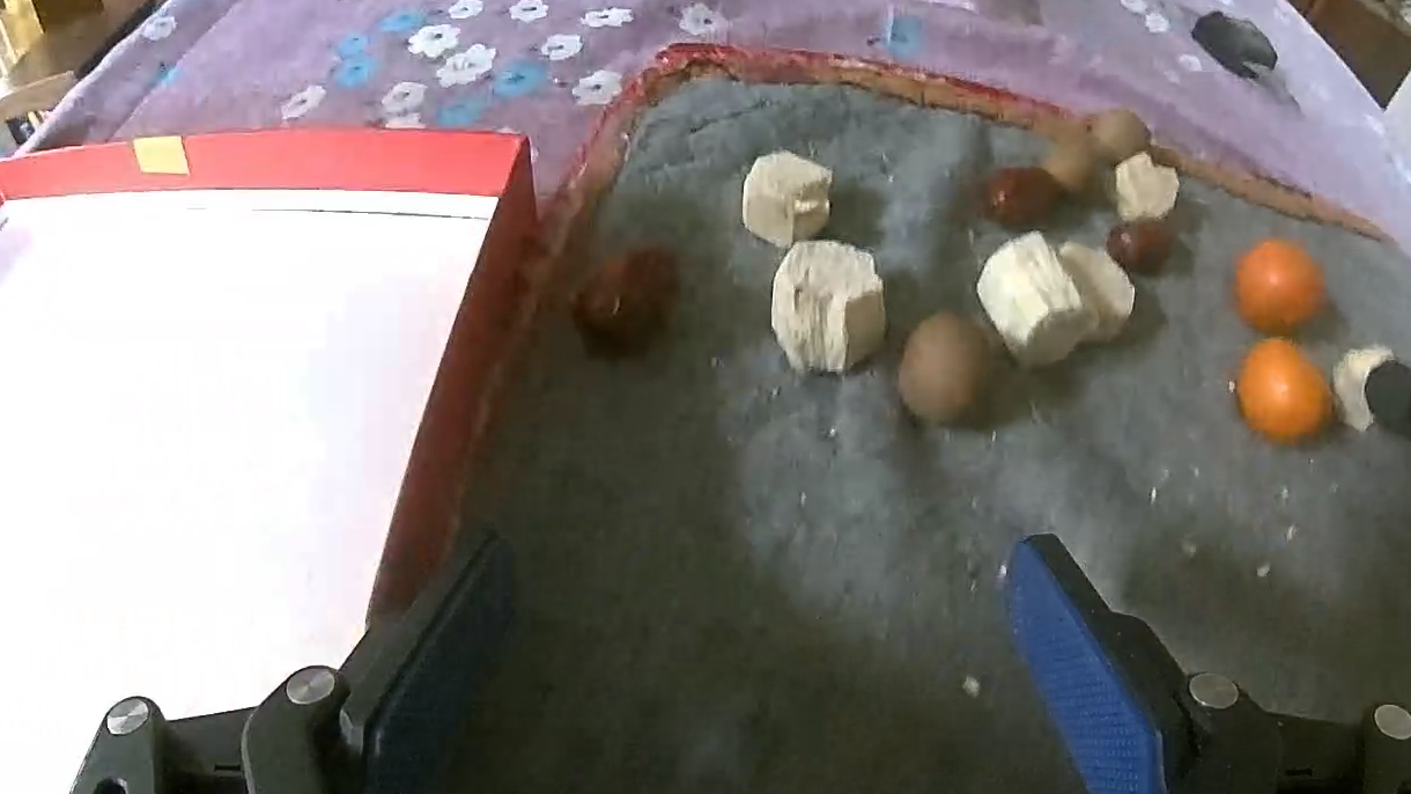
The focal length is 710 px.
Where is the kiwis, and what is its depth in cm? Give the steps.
Position in the image: (942, 367)
Endpoints: (926, 424), (963, 316)
Apparent span = sqrt((963 - 926)**2 + (424 - 316)**2) = 114 px
Physical span ~ 2.6 cm
Depth = focal length * physical span / apparent span = 710 * 2.6 / 114 = 16.2 cm
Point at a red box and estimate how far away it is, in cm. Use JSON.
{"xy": [228, 162], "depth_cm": 16.5}
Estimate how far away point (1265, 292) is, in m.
0.194
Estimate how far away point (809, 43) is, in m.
0.260
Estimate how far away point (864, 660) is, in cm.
12.9
